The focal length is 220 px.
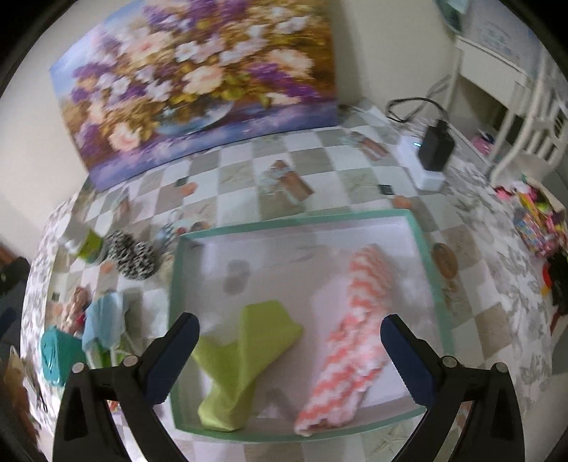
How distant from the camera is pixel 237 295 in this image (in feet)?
0.790

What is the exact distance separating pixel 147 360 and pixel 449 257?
1.083 feet

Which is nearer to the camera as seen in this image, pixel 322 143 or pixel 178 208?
pixel 178 208

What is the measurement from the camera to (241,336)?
194 millimetres

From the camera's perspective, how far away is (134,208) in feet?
1.106

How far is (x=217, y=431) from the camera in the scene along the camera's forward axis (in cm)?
15.7

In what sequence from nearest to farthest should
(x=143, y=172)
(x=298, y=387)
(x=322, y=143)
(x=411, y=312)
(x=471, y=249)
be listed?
(x=298, y=387)
(x=411, y=312)
(x=471, y=249)
(x=322, y=143)
(x=143, y=172)

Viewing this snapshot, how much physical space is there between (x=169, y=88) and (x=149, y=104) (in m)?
0.051

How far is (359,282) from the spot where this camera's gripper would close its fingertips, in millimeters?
101

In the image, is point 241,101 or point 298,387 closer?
point 298,387

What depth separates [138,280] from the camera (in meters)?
0.265

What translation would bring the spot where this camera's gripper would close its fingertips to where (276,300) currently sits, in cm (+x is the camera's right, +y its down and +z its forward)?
(-1.3, 1.8, 10.6)

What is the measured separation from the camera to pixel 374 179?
30.9 cm

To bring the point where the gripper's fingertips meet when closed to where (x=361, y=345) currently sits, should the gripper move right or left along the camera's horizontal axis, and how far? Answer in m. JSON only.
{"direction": "right", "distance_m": 0.061}

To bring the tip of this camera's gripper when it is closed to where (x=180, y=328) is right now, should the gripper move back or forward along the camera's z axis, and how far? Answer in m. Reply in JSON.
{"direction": "back", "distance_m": 0.043}

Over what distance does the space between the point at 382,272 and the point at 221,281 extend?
182mm

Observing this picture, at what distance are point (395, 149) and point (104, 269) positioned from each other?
57.3 cm

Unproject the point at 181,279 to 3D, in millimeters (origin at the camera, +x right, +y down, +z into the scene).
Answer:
(-128, 35, 241)

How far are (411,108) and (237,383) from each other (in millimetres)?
664

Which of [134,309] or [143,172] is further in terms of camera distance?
[143,172]

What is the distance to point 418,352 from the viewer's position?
69 mm

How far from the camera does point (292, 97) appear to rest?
1.106 ft

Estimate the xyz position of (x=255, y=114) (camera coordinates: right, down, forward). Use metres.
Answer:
(-0.061, -0.258, 0.354)

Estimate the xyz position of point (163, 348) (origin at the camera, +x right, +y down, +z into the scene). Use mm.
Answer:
(-50, 40, 71)

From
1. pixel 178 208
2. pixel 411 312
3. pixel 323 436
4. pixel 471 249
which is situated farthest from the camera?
pixel 178 208

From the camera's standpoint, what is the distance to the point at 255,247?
0.268 meters

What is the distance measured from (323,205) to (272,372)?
219 millimetres
